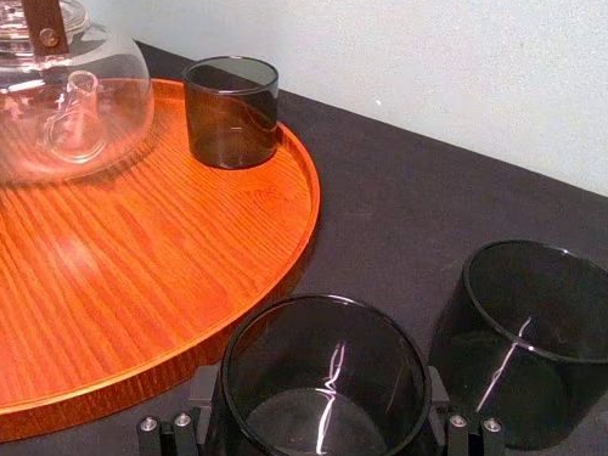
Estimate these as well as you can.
Input: Camera distance of the point at (313, 412) (inches)? Digits only.
Output: 7.3
Input: From this vantage point, how far off is the point at (50, 229) (inches)? Digits only.
Output: 10.9
Input: what depth is the point at (304, 31) at
Answer in inches. Digits only.
Output: 17.5
Input: Of the two, the point at (221, 274) and the point at (516, 407), which one is farther back?
Output: point at (221, 274)
Input: what depth is the point at (499, 139) at
Answer in inches. Digits only.
Output: 15.3
Input: Depth reading at the point at (209, 380) (inches)? Digits only.
Output: 6.4
